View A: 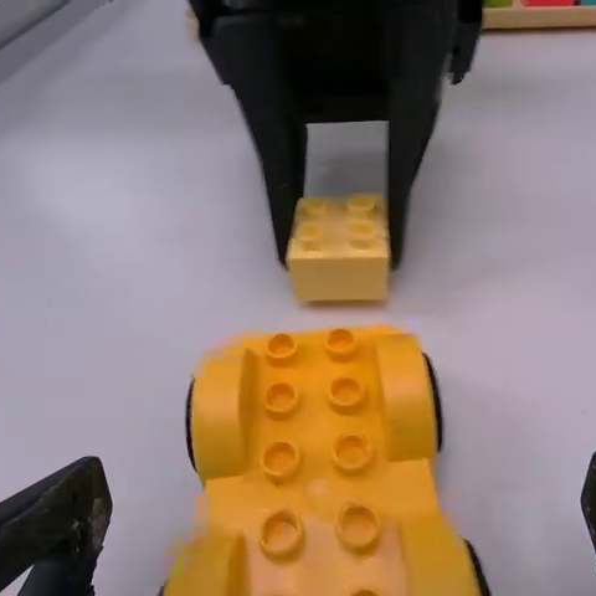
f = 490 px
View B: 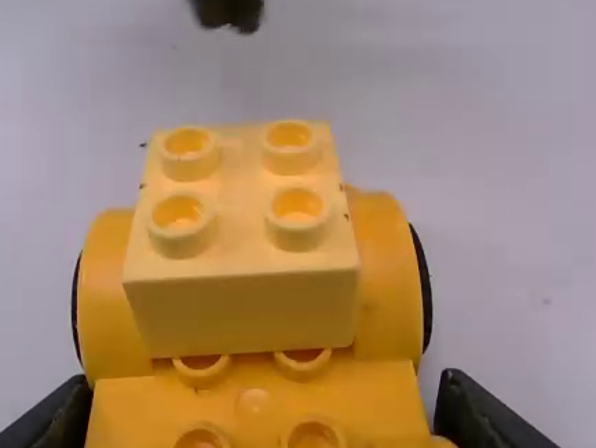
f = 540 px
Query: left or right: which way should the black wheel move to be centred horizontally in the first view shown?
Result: Left.
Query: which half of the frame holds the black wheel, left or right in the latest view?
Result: Right.
